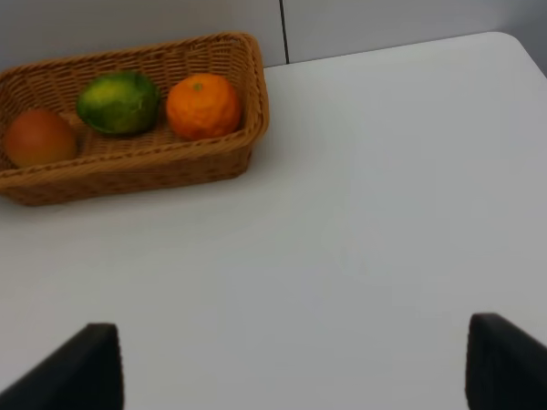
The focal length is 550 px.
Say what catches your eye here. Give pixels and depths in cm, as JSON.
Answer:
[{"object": "reddish-orange fruit", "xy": [40, 137], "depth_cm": 54.0}, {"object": "light tan basket", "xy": [119, 171], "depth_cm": 51.3}, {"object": "green fruit", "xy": [118, 101], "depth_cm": 56.5}, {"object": "orange", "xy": [202, 107], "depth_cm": 56.0}]

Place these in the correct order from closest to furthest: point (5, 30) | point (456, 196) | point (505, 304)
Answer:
point (505, 304) < point (456, 196) < point (5, 30)

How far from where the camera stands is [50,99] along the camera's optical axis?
64.7cm

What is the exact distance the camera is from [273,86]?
2.189ft

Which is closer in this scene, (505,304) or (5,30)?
(505,304)

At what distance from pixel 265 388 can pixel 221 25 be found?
43.5cm

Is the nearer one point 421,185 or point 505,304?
point 505,304

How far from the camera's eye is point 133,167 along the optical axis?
491 mm

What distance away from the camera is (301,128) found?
1.980 feet

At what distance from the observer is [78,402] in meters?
0.098

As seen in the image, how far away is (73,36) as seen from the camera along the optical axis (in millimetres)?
649

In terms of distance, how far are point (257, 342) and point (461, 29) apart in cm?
48.1

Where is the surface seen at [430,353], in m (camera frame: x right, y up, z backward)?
(0.114, -0.108, -0.400)

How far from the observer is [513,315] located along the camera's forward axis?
0.412 m

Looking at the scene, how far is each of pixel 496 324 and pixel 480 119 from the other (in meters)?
0.507

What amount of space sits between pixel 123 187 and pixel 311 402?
0.282 m

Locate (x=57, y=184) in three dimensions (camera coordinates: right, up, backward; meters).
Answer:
(-0.202, 0.019, -0.520)

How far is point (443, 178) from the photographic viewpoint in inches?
20.52
